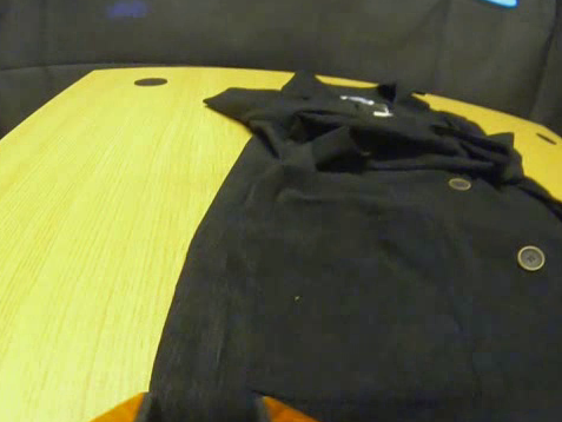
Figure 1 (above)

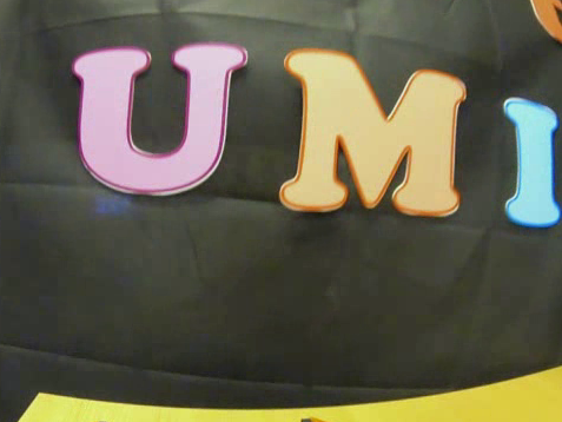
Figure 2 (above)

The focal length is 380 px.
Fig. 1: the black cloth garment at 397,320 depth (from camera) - 17 cm.
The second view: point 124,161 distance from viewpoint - 55 cm.
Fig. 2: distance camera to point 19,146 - 53 cm.
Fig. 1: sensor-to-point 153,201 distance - 25 cm.
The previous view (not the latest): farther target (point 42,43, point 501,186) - Point 42,43.
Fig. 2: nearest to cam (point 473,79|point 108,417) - Point 108,417.
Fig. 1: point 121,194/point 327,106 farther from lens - Point 327,106.
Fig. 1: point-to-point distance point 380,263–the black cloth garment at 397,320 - 4 cm.
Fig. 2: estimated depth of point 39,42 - 53 cm.
